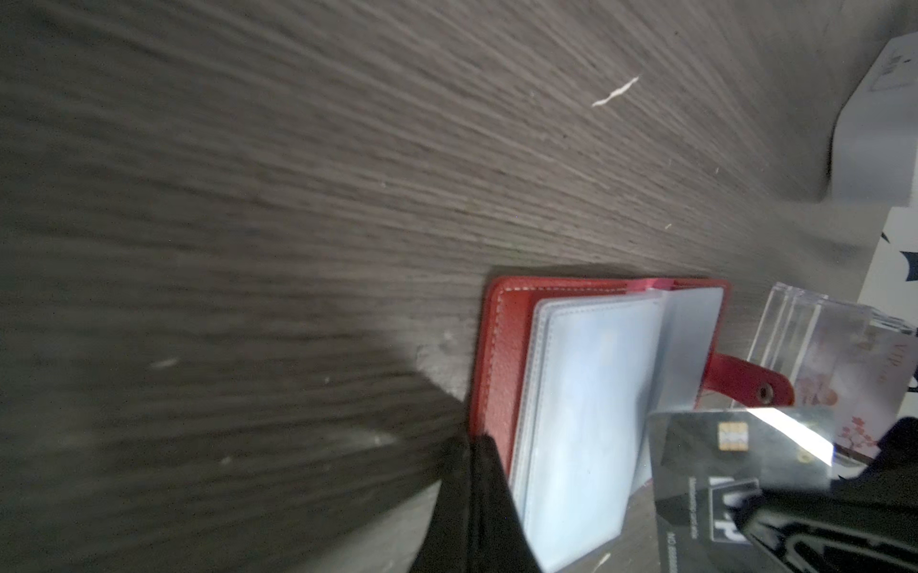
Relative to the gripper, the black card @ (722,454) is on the right.
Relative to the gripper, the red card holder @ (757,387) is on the right.
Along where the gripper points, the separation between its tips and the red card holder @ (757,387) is 5 cm.
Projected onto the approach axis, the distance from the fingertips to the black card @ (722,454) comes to 1 cm.
